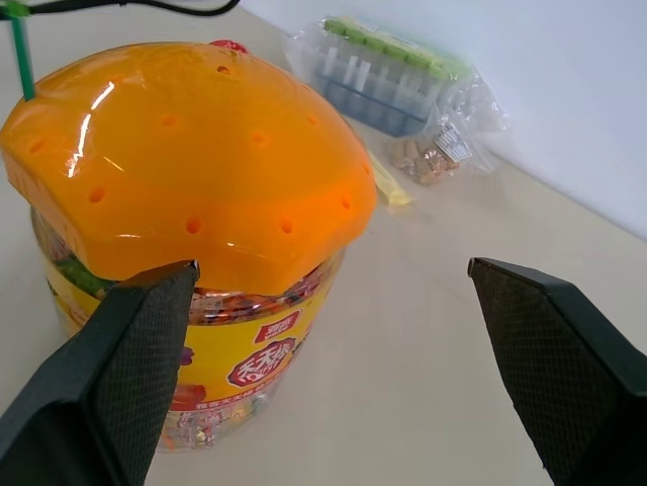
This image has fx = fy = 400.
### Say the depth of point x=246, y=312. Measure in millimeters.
140 mm

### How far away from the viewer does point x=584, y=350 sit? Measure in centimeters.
6.3 cm

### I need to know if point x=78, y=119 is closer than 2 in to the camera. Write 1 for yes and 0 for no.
0

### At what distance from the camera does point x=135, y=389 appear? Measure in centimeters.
6.7 cm

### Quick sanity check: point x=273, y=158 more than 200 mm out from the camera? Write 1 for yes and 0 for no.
0

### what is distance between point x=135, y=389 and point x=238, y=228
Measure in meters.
0.054 m

